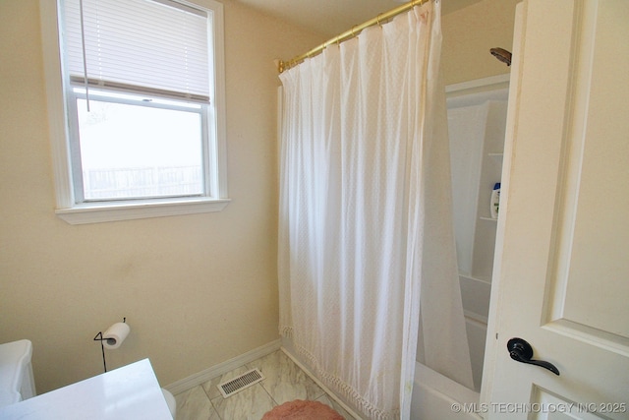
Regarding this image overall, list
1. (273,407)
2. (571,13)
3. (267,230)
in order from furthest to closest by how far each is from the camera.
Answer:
(267,230)
(273,407)
(571,13)

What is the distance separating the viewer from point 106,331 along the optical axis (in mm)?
1389

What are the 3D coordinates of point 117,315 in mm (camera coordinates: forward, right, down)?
(1532, -1123, 599)

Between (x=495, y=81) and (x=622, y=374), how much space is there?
1.63 m

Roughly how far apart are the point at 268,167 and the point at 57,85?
3.87 ft

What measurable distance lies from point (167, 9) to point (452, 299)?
2.18 metres

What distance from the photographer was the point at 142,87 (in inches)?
59.2

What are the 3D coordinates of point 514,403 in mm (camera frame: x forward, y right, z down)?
(848, 631, 610)

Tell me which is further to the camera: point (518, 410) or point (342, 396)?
point (342, 396)

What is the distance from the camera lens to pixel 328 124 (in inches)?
60.0

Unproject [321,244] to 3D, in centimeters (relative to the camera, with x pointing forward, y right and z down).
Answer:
(161, 4, 21)

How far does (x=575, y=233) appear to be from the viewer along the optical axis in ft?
2.38

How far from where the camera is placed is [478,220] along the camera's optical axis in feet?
6.45

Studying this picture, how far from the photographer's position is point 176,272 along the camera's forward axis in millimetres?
1698

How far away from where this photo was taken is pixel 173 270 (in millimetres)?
1687

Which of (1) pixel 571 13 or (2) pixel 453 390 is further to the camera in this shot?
(2) pixel 453 390

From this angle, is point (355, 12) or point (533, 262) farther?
point (355, 12)

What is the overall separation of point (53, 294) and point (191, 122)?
46.8 inches

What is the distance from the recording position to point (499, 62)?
65.7 inches

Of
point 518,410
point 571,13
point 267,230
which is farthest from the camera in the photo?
point 267,230

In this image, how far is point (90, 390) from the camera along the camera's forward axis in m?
0.81

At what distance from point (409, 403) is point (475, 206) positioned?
1397mm

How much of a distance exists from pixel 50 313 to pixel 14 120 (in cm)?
94
